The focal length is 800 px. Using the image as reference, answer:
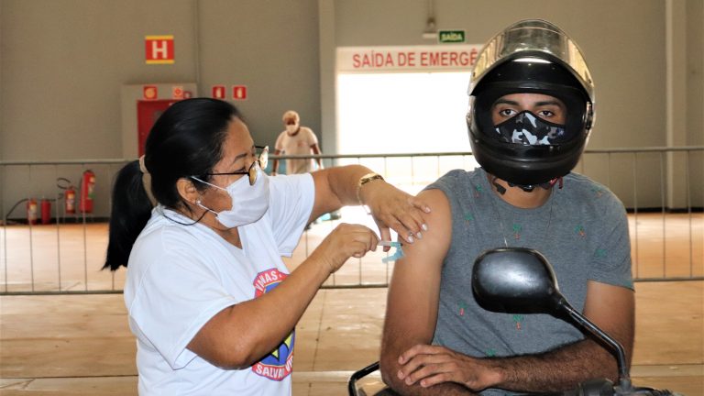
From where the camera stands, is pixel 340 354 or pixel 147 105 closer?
pixel 340 354

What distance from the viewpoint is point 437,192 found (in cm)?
207

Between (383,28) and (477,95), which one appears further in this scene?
(383,28)

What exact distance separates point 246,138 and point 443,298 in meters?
0.69

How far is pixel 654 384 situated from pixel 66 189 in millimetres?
12411

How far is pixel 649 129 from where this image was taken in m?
14.9

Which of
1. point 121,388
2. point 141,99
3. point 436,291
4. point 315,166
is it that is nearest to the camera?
point 436,291

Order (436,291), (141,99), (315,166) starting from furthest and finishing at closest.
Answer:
1. (141,99)
2. (315,166)
3. (436,291)

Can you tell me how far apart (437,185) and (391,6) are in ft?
42.9

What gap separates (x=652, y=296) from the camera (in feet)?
22.4

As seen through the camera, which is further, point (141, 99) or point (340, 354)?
point (141, 99)

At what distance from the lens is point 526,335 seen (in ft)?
6.43

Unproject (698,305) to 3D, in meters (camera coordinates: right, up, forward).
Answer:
(2.75, -0.85, 6.38)

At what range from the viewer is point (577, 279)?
79.1 inches

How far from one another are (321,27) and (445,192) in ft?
42.0

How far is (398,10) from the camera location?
14.7m

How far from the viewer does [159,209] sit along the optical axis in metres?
2.23

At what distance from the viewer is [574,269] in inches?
79.3

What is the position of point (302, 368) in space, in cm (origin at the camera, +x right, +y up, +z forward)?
(-29, -102, 482)

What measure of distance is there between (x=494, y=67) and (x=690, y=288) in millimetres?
5837

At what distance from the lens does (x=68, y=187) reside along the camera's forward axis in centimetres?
1473

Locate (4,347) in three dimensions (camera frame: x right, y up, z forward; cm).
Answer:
(-237, -102, 547)

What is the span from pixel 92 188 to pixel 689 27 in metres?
11.2
